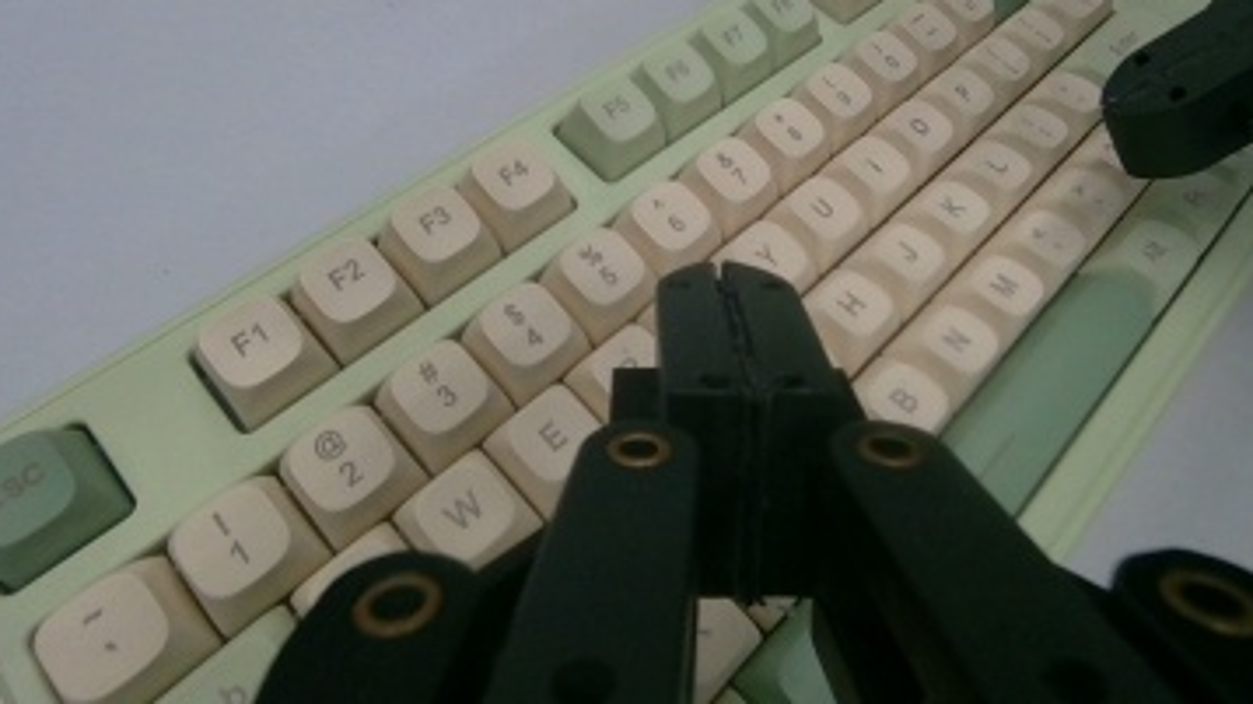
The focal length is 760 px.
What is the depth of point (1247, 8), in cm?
14.0
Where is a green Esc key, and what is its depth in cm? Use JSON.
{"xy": [36, 499], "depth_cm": 11.2}
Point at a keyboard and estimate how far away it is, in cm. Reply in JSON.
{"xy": [845, 134], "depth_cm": 17.6}
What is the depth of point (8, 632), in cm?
11.0
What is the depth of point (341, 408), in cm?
13.3
